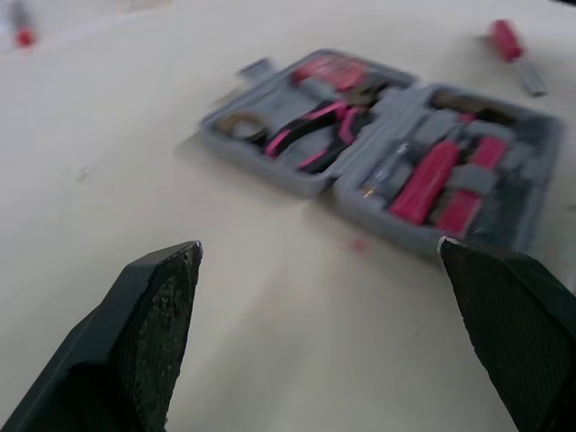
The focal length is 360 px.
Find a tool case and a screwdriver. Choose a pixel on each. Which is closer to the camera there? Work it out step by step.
Tool case: pixel (489, 200), depth ≈ 22.4 cm
Screwdriver: pixel (507, 42), depth ≈ 41.1 cm
Comparison: 22.4 < 41.1
Closer to the camera: tool case
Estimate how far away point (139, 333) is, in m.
0.06
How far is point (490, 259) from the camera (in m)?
0.08
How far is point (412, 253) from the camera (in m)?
0.21
